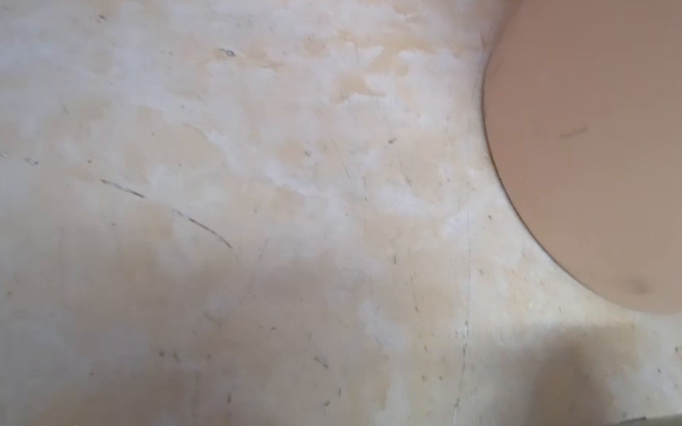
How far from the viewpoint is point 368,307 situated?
206 mm

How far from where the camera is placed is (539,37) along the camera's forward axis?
0.708ft

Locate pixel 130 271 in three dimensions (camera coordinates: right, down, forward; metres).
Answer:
(-0.070, 0.020, 0.190)

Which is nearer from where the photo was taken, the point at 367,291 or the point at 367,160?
the point at 367,291

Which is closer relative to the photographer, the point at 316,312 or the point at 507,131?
the point at 316,312

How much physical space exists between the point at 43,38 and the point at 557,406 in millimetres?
249

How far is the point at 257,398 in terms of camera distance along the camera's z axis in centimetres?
18.2

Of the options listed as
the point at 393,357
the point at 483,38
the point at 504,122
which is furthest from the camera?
the point at 483,38

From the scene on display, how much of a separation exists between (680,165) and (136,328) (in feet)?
0.650

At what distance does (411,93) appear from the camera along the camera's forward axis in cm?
26.0

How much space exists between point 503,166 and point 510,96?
3.2 cm

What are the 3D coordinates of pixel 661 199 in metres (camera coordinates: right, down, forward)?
(0.125, -0.006, 0.178)

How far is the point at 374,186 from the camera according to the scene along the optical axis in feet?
0.759

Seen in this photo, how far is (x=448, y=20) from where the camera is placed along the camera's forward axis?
0.290 meters

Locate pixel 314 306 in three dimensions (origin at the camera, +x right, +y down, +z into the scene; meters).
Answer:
(-0.009, 0.035, 0.201)

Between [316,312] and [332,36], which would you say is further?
[332,36]

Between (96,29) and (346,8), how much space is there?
0.362 feet

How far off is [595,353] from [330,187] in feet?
0.488

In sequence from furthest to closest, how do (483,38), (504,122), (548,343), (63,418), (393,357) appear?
(483,38) > (504,122) > (548,343) > (393,357) > (63,418)

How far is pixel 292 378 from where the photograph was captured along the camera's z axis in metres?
0.187

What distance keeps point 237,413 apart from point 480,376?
99 mm

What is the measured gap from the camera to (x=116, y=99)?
0.216 metres

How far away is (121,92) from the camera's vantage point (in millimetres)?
218
